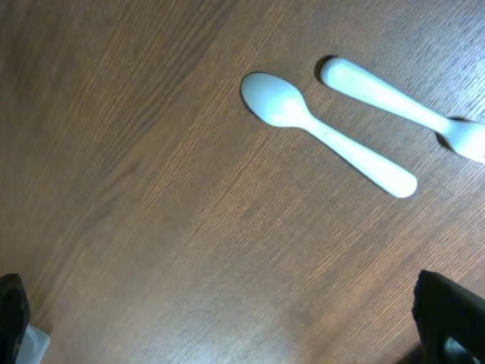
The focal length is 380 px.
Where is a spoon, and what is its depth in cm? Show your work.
Pixel: (273, 98)
Opposite edges: (244, 80), (412, 193)
Apparent size = √((412 - 244)² + (193 - 80)²) = 202 px
True size ≈ 16.0 cm
Distance from the camera = focal length · true size / apparent size = 380 · 16.0 / 202 = 30.1 cm
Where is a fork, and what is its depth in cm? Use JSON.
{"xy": [477, 143], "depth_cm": 27.7}
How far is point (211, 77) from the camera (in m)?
0.292
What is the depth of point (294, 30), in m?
0.274
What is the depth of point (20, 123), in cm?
32.2
